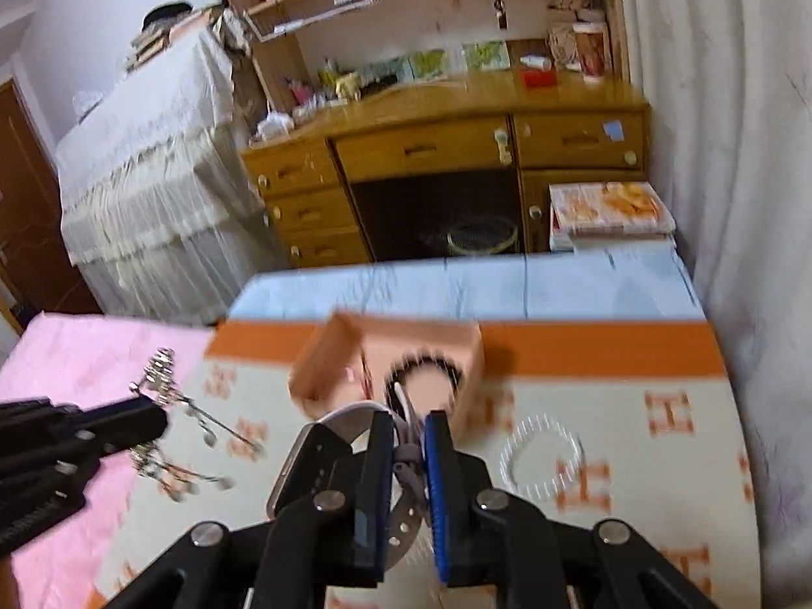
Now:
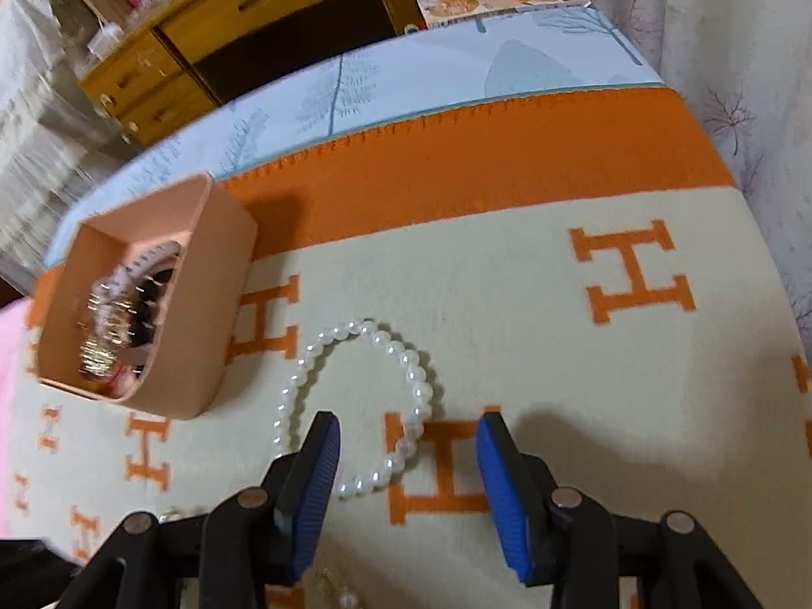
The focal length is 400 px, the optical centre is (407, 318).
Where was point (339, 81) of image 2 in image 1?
[526, 279]
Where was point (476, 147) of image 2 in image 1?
[606, 346]
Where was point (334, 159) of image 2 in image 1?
[530, 334]
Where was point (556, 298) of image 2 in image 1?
[635, 422]
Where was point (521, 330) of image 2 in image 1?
[620, 434]
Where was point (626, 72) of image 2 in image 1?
[686, 311]
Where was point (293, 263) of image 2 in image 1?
[508, 385]
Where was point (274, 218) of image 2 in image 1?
[495, 358]
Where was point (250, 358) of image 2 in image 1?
[482, 428]
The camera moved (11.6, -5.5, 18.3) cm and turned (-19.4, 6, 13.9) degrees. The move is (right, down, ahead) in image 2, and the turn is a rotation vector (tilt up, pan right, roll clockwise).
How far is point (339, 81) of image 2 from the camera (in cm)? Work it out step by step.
In image 1: (526, 279)
Lens distortion: too large to triangulate
Depth ≈ 26.2 cm
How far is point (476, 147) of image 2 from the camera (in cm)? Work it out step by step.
In image 1: (606, 346)
Lens distortion: too large to triangulate
Depth ≈ 19.2 cm
